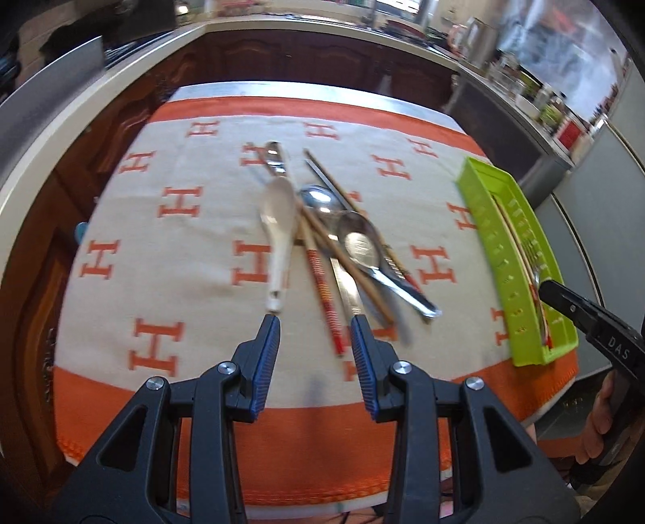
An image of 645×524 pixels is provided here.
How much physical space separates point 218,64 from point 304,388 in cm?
104.9

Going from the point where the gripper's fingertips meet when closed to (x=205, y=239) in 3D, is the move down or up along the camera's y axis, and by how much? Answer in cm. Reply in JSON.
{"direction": "up", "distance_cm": 4.7}

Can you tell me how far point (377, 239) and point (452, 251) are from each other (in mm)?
102

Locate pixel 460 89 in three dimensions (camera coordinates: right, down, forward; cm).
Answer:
(63.7, -72.3, 77.9)

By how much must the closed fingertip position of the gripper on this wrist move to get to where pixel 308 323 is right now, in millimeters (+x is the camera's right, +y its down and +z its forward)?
(-6, 20, 56)

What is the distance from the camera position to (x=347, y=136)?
33.3 centimetres

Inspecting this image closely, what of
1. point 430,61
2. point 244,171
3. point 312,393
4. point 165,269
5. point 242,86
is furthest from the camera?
point 430,61

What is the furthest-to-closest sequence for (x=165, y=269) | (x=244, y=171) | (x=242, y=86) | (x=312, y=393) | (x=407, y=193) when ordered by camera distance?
1. (x=242, y=86)
2. (x=407, y=193)
3. (x=244, y=171)
4. (x=165, y=269)
5. (x=312, y=393)

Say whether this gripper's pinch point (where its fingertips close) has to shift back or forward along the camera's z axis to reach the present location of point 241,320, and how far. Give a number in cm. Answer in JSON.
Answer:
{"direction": "forward", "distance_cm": 4.8}

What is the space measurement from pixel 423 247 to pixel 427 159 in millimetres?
183

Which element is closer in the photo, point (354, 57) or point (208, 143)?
point (208, 143)

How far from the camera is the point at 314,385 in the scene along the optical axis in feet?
0.532

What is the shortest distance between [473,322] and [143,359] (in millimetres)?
300

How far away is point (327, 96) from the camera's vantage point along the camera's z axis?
0.409 meters

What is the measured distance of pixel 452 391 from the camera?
6.7 cm

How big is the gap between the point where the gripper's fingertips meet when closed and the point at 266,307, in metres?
0.070

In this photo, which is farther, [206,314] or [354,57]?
[354,57]

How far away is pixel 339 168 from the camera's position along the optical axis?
11.33 inches

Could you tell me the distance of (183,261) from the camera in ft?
0.638

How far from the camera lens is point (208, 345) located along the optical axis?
164 millimetres

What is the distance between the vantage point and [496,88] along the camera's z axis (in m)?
0.636

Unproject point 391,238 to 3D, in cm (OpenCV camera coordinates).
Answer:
(7.6, -1.6, 24.5)

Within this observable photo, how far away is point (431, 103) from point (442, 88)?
0.099 metres

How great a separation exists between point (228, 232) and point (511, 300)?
306 mm

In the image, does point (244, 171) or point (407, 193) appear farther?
point (407, 193)

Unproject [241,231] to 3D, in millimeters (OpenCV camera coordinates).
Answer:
(-69, -20, 220)

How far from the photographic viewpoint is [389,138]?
0.354 m
